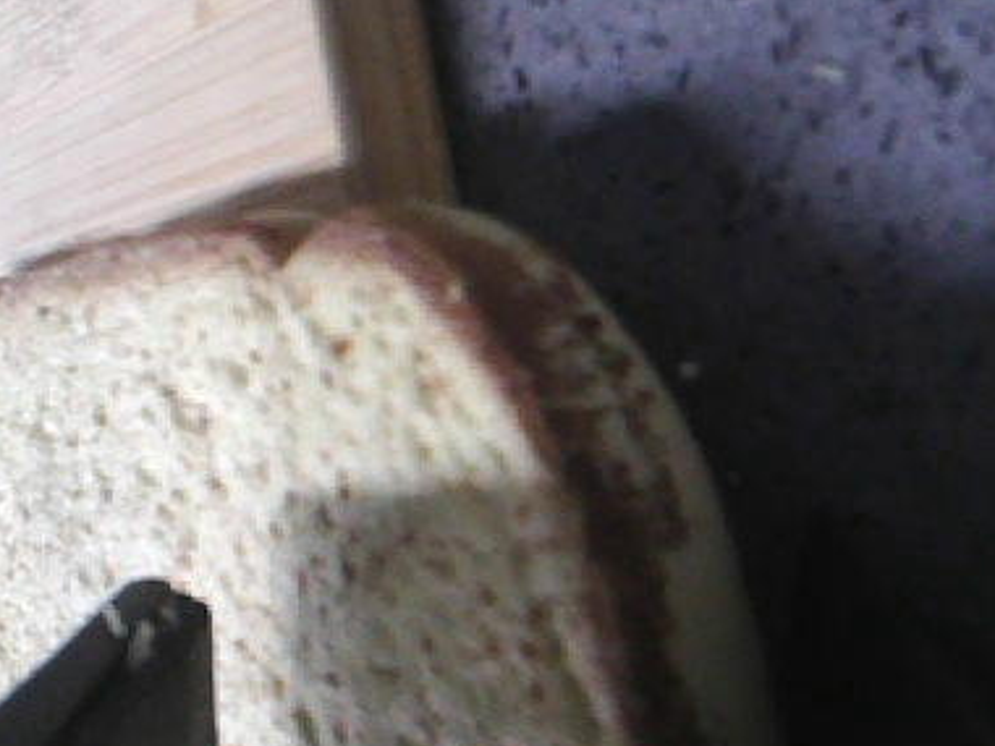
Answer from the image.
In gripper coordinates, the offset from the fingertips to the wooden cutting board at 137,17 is 1.9 inches left, 1.9 inches up and 3.1 inches forward.
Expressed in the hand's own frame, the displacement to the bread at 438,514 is 0.2 inches left, 0.6 inches up and 0.1 inches forward.
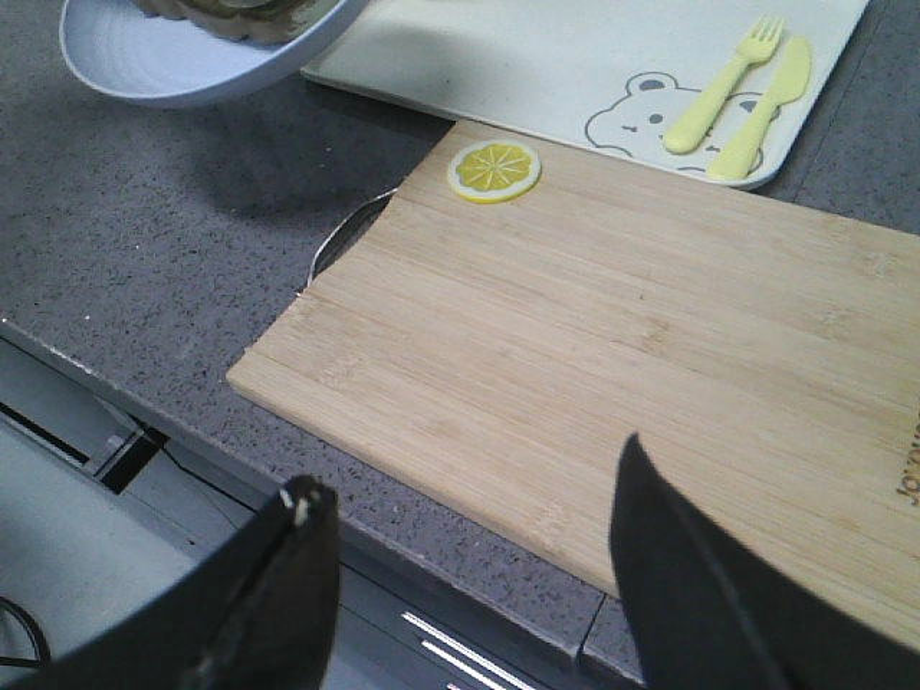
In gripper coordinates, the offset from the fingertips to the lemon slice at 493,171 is 0.7 inches right, 0.3 inches up and 13.6 inches forward.
